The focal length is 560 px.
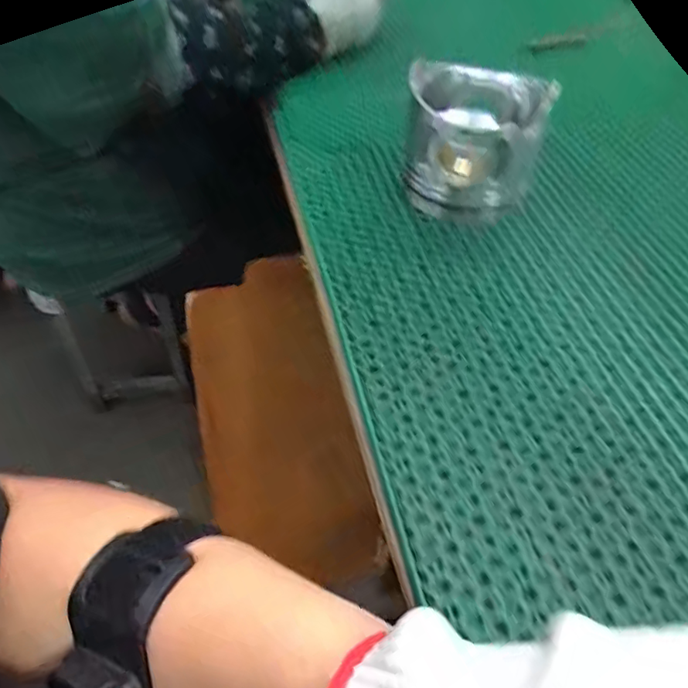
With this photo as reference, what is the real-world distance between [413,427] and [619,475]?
0.121 m

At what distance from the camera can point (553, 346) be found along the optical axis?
0.390 metres

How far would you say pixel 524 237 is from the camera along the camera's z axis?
46.5 cm

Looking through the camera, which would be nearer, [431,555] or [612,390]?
[431,555]

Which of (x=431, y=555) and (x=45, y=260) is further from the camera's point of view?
(x=45, y=260)

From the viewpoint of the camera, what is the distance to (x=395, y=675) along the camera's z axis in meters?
0.140

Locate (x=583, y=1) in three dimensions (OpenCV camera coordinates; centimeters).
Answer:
(35.6, -51.1, 83.0)

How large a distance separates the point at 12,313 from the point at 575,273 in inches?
39.81

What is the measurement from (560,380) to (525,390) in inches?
1.06

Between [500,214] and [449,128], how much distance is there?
0.286 feet

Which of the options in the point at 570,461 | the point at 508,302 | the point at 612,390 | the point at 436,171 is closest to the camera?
the point at 570,461

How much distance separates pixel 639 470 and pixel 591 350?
0.093 meters

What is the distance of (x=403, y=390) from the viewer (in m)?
0.361

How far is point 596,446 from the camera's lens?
13.10 inches

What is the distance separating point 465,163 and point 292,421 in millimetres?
739

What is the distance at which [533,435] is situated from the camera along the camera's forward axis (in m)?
0.341

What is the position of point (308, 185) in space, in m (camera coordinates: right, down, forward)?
(-0.034, -0.151, 0.528)

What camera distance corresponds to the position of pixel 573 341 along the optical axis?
1.287 ft

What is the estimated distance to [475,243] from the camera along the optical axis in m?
0.461

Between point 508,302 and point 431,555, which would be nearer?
point 431,555

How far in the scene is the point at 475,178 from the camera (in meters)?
0.469

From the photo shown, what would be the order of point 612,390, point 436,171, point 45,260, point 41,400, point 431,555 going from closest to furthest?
point 431,555 < point 612,390 < point 436,171 < point 45,260 < point 41,400

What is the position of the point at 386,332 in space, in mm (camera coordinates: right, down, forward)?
(30, -8, 395)
